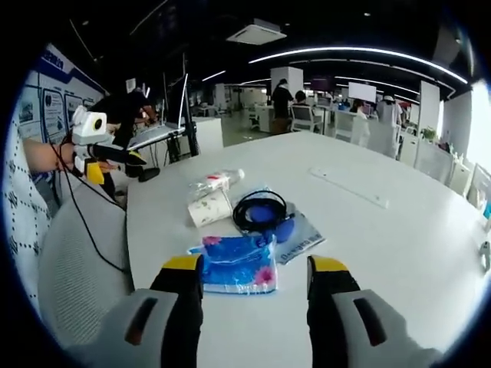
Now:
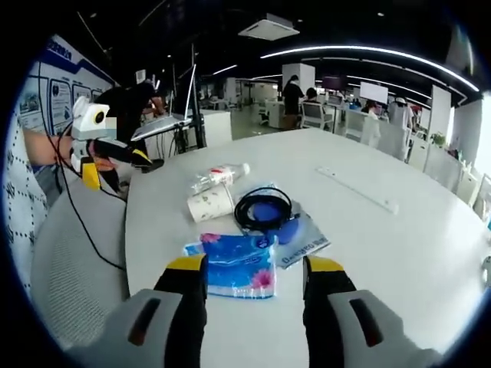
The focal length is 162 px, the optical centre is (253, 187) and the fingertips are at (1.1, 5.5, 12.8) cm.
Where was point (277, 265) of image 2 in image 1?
[276, 261]
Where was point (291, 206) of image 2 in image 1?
[285, 207]
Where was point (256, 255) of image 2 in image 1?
[257, 253]
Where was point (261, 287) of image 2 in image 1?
[264, 282]
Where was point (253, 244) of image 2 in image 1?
[253, 244]
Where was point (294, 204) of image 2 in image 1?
[288, 205]
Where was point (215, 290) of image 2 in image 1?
[220, 289]
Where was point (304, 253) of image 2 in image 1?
[301, 249]
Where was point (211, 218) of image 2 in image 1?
[211, 221]
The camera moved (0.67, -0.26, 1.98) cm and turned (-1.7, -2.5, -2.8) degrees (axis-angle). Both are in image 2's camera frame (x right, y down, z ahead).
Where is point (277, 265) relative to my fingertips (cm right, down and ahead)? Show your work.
In image 1: (276, 261)
Lens distortion: small
With the camera's turn undone = (276, 261) rotated by (1.7, 2.5, 2.8) degrees = (279, 257)
Shift in y = 257 - 265 = -8 px, too small to triangulate
Depth by eye ≈ 22.4 cm
Right of the camera ≈ 3.6 cm
Down from the camera ≈ 11.8 cm
From the fingertips = (right, down, depth) - fingertips = (3.6, 11.8, 22.4) - (1.1, 5.5, 12.8) = (2.5, 6.3, 9.6) cm
Between the fingers? no
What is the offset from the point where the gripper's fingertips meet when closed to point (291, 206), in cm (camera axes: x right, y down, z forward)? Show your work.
In image 1: (285, 207)
Lens distortion: small
With the camera's turn undone = (285, 207) rotated by (1.7, 2.5, 2.8) degrees = (291, 204)
Shift in y = 204 - 206 = -2 px, too small to triangulate
Depth by eye ≈ 31.4 cm
Right of the camera ≈ 7.5 cm
Down from the camera ≈ 3.9 cm
From the fingertips = (right, down, depth) - fingertips = (7.5, 3.9, 31.4) - (1.1, 5.5, 12.8) = (6.4, -1.6, 18.6) cm
Between the fingers? no
